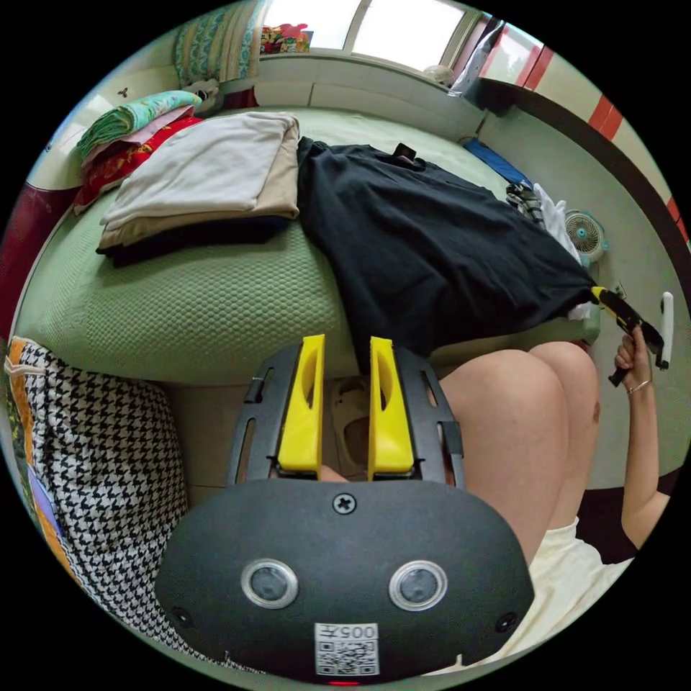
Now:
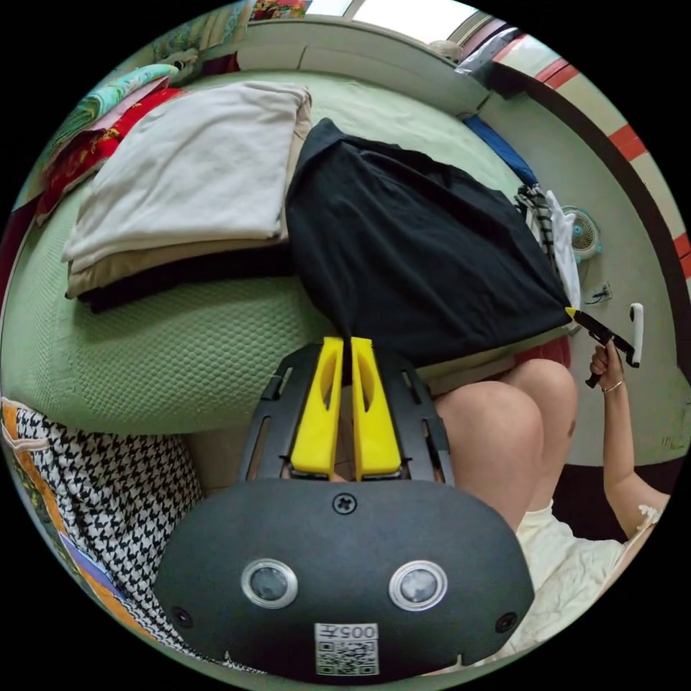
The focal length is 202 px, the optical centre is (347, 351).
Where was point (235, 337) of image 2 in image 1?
[209, 282]
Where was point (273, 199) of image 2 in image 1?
[255, 187]
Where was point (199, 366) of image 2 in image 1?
[177, 302]
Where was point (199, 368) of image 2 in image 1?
[176, 304]
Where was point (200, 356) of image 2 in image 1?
[180, 295]
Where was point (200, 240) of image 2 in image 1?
[197, 210]
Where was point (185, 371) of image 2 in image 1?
[166, 306]
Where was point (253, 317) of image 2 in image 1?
[226, 268]
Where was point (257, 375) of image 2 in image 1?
[219, 313]
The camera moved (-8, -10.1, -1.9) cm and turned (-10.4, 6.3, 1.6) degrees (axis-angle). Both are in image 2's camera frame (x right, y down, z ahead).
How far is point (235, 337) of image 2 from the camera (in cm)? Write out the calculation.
Same point in image 1: (209, 282)
Lens distortion: too large to triangulate
Depth by eye ≈ 18.8 cm
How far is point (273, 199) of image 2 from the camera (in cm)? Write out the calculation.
Same point in image 1: (255, 187)
Lens distortion: too large to triangulate
Depth by eye ≈ 16.8 cm
